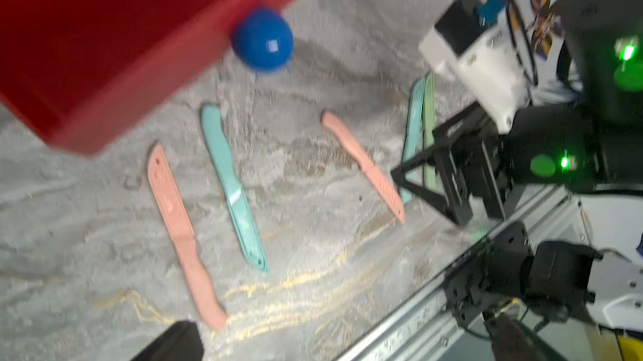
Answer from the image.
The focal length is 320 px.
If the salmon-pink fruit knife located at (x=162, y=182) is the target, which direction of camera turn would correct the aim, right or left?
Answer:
Left.
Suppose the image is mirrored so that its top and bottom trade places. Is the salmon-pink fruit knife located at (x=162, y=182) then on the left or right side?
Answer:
Left.
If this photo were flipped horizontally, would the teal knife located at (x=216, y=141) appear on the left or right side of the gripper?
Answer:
Right.
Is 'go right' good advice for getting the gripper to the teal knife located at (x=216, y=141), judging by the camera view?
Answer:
No.
